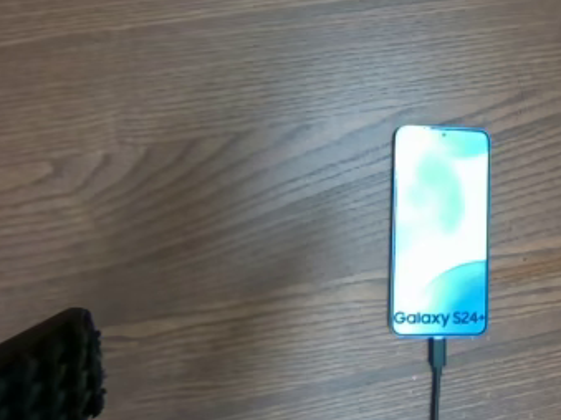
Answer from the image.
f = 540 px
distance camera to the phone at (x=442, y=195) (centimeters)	41.4
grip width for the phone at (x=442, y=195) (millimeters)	74
